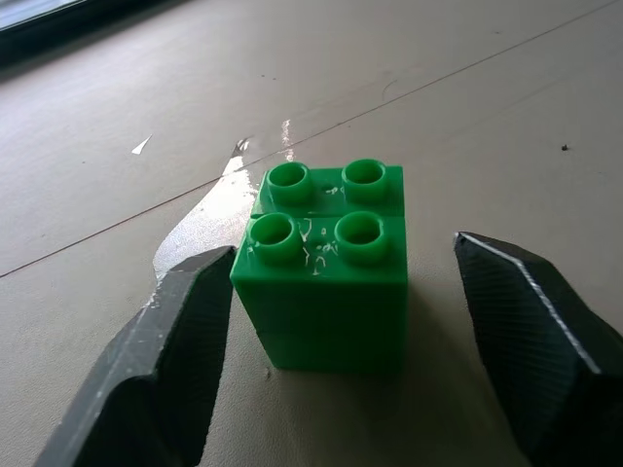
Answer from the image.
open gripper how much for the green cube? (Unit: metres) It's about 0.034 meters across.
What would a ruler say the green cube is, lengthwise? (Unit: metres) 0.050 meters.
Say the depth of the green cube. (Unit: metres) Estimated at 0.074 meters.
